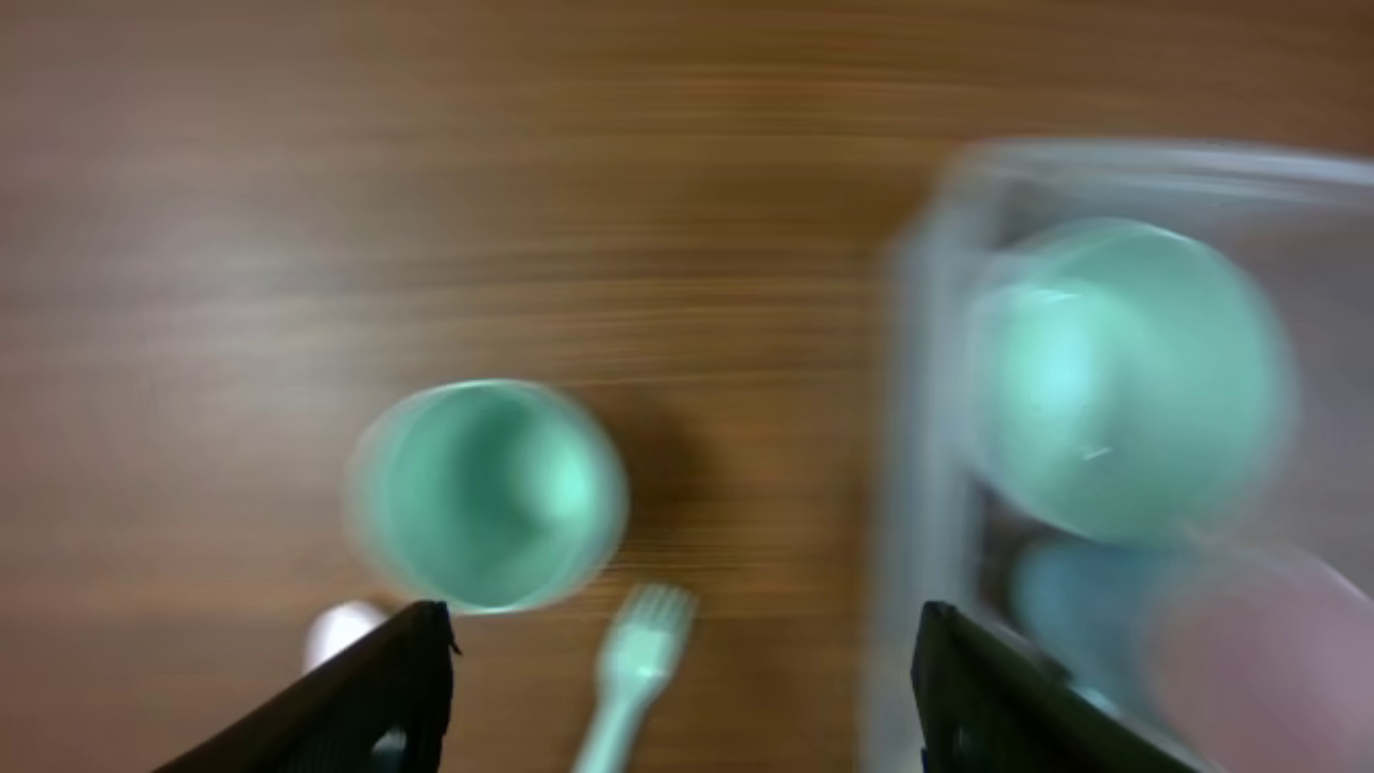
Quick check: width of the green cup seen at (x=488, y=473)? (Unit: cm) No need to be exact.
7 cm
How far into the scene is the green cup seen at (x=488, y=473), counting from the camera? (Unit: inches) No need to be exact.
11 in
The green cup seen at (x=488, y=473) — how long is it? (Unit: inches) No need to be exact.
5 in
